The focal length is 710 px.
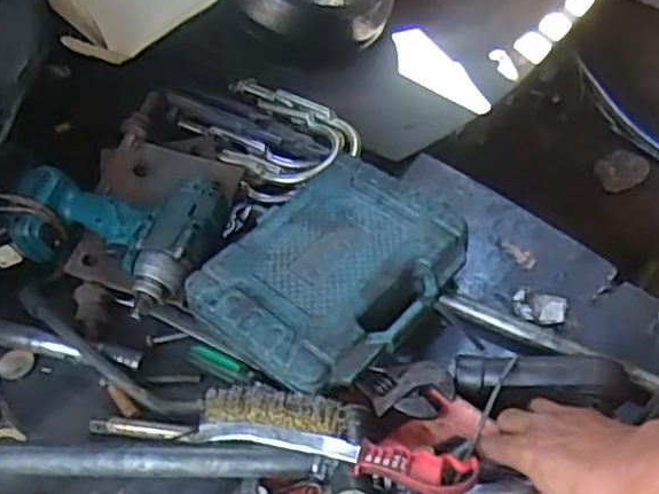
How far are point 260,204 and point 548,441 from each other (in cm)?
42.0

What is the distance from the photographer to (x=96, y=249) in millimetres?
736

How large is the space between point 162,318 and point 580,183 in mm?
1136

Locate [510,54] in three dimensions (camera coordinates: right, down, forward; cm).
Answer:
(27.5, -29.2, 106.3)

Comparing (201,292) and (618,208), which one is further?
(618,208)

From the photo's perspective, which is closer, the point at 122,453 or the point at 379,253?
the point at 122,453

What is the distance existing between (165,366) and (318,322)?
0.168 m

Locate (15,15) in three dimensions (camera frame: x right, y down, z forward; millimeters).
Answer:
(-327, -241, 759)

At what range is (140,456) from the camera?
0.581 m

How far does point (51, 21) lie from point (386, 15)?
1.485 feet

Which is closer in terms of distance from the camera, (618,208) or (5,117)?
(5,117)

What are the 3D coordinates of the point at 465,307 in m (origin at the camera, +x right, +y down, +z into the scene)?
(0.138, 0.061, 0.712)

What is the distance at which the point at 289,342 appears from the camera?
624 mm

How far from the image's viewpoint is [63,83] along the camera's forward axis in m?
0.966

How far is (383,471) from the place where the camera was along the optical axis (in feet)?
1.833

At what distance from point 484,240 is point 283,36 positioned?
382mm

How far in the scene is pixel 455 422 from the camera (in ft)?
2.106

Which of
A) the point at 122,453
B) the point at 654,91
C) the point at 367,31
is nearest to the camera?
the point at 122,453

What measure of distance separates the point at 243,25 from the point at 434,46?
0.991 ft

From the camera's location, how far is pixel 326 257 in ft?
2.230

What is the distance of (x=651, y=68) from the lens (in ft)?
5.535

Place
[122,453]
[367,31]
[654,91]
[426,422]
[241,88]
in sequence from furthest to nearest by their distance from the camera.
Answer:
1. [654,91]
2. [367,31]
3. [241,88]
4. [426,422]
5. [122,453]

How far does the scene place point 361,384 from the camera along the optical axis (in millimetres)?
647
